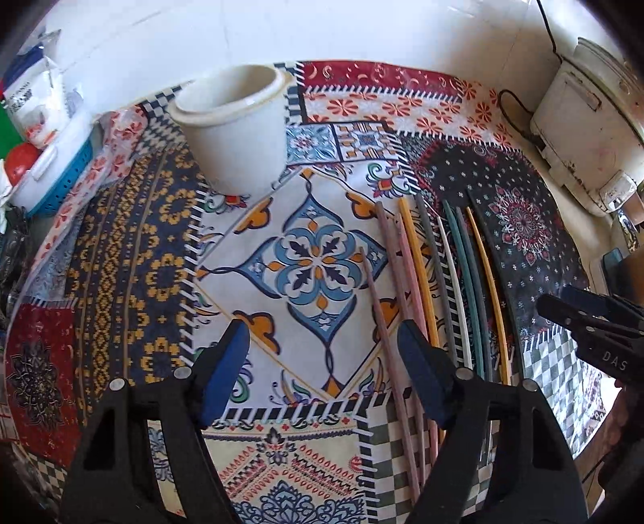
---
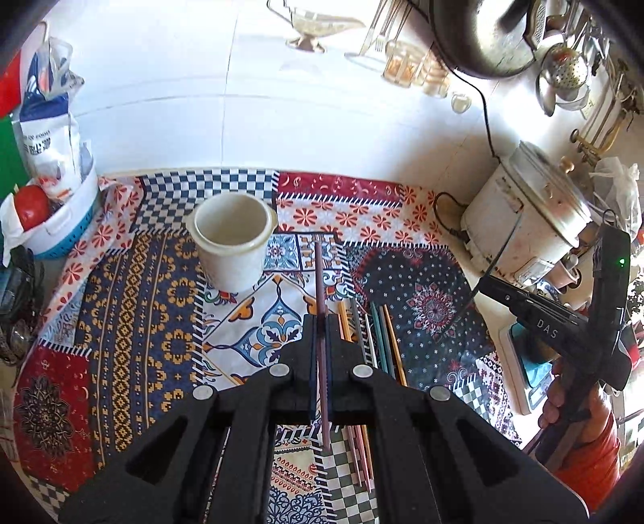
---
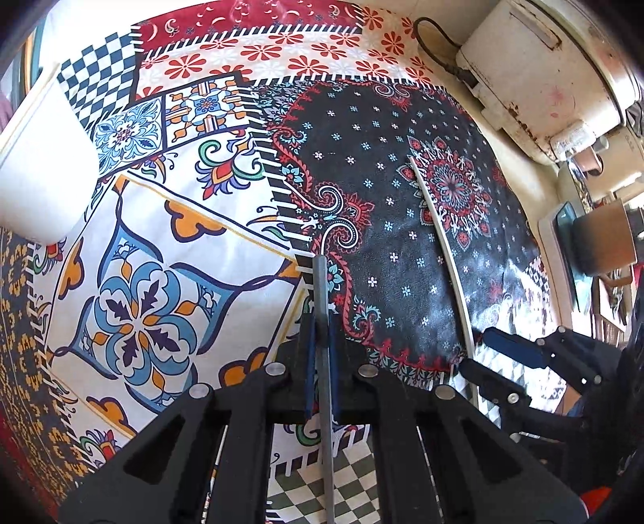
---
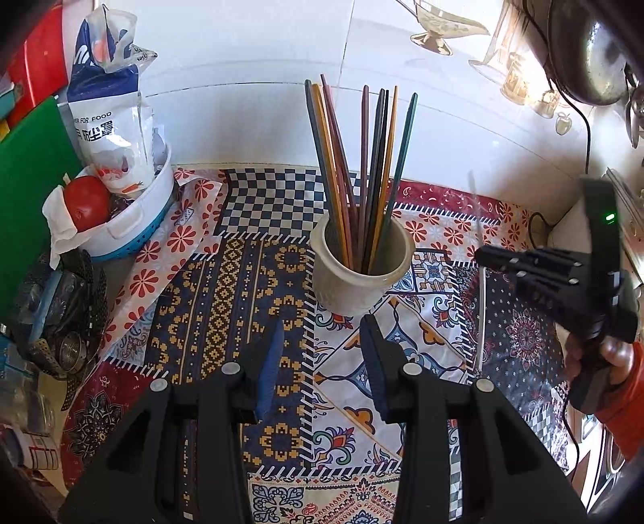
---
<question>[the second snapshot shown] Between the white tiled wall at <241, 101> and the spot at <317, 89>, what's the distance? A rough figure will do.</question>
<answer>About 11 cm, straight-line.</answer>
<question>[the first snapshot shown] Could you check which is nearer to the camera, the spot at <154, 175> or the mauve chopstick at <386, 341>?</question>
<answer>The mauve chopstick at <386, 341> is closer to the camera.</answer>
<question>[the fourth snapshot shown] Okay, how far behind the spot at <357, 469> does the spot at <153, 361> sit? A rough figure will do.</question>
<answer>Something like 3 cm.</answer>
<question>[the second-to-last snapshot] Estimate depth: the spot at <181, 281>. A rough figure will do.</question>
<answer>Maybe 11 cm.</answer>
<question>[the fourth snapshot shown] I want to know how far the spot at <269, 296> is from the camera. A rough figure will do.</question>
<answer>About 28 cm.</answer>
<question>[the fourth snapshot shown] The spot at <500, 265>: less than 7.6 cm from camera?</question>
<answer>nope</answer>
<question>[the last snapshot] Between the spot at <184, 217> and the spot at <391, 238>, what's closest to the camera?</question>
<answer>It looks like the spot at <391, 238> is nearer.</answer>
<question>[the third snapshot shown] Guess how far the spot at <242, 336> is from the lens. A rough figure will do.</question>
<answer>It's 12 cm away.</answer>
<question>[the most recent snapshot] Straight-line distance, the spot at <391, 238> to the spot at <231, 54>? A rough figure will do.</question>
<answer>28 cm or so.</answer>
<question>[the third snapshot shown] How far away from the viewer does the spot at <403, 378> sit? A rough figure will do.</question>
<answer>Close to 13 cm.</answer>
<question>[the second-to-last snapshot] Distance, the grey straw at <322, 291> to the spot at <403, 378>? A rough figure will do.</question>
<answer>Straight line: 8 cm.</answer>
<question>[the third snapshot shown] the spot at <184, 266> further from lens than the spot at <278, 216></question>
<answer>nope</answer>
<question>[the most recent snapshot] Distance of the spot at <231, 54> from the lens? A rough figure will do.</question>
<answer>About 20 cm.</answer>
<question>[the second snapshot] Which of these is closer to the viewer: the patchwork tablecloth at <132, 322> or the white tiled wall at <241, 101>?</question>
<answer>Looks like the patchwork tablecloth.</answer>
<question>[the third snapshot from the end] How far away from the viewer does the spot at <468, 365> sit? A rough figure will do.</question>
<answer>It's 31 cm away.</answer>
